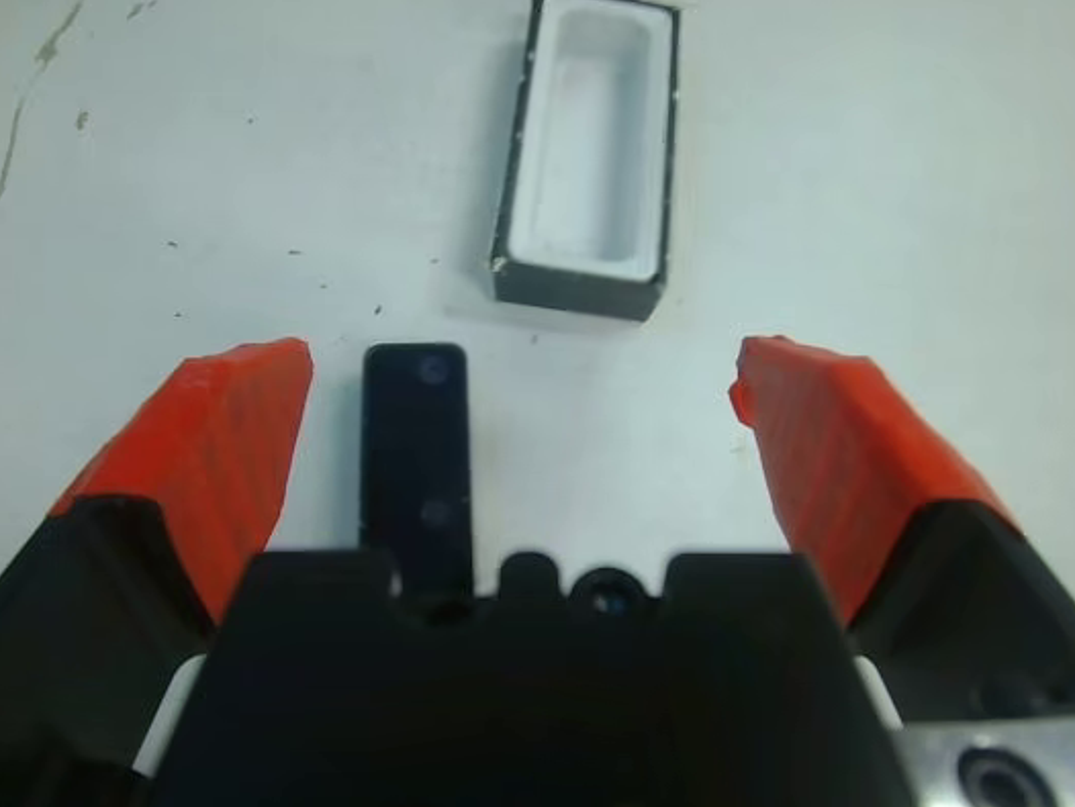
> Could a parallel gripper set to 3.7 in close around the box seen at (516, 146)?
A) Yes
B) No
A) Yes
